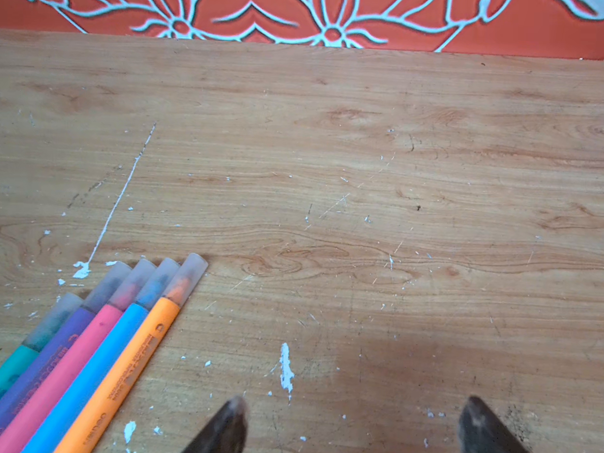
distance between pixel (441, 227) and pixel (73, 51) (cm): 53.7
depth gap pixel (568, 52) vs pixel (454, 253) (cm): 17.6
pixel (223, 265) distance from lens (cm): 26.1
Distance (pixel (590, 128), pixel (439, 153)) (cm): 17.8
